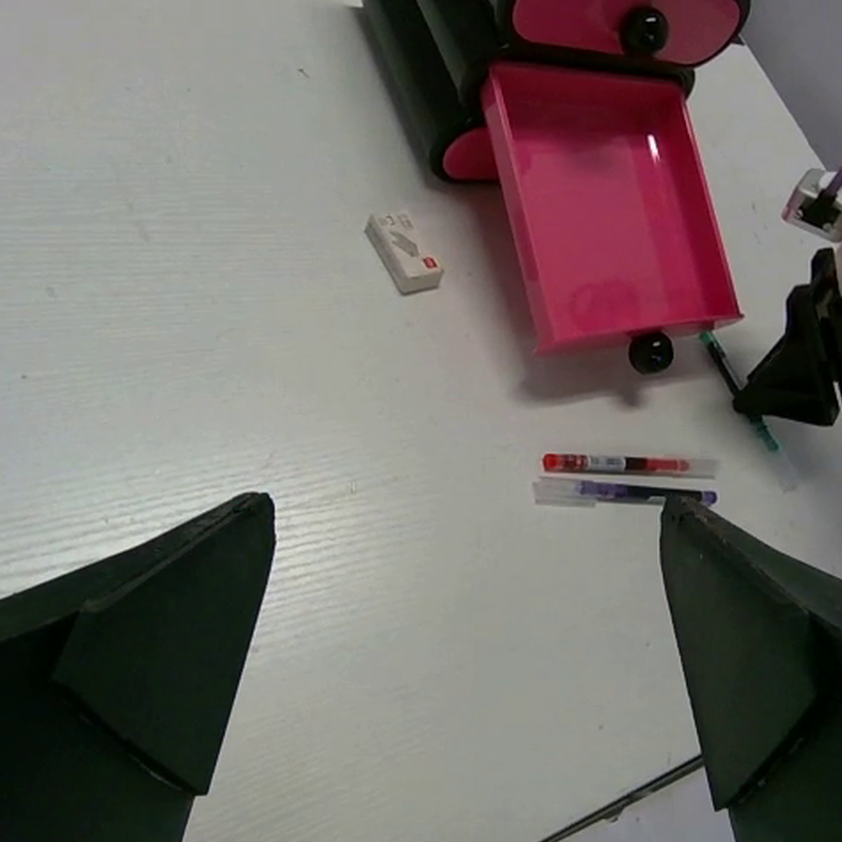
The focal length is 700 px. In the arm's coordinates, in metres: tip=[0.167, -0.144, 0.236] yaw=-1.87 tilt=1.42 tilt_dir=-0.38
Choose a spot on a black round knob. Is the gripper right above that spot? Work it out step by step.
Black round knob: pixel (646, 31)
Going straight down, the gripper lands at: (274, 679)
Offset right in the image ≈ 0.138 m
Offset up in the image ≈ 0.363 m
Image right, in the arm's axes = (cos(yaw), sin(yaw)) = (cos(-1.87), sin(-1.87)) = (-0.295, -0.956)
Image up, in the arm's axes = (-sin(yaw), cos(yaw)) = (0.956, -0.295)
Move = offset right × image right + offset up × image up = 0.138 × (-0.295, -0.956) + 0.363 × (0.956, -0.295) = (0.306, -0.239) m
Goal = tip + move = (0.167, -0.144) + (0.306, -0.239) = (0.473, -0.383) m
Distance to move = √(0.306² + (-0.239)²) = 0.388 m
Lined up (within 0.02 m)? 0.388 ≥ 0.02, so no
